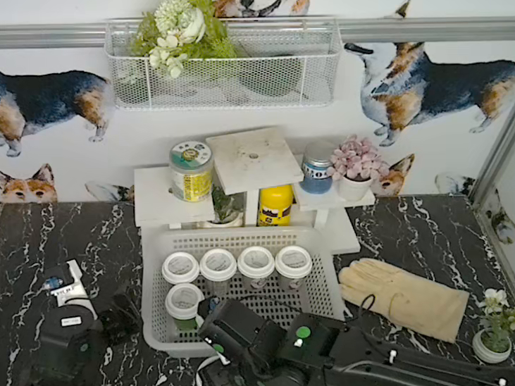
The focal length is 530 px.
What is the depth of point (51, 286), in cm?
69.5
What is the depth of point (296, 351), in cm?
56.5
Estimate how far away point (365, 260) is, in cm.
112.2
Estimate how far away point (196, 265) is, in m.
1.02
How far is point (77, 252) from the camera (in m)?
1.15
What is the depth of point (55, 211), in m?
1.23
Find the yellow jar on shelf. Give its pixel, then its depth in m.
(275, 205), 1.099 m
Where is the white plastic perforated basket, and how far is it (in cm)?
(321, 296), 98.7 cm
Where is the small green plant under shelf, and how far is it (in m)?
(226, 206), 1.124 m
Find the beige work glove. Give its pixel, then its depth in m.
(390, 288), 1.077 m
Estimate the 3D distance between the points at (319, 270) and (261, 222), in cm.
19.2
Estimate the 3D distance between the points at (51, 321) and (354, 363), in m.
0.35
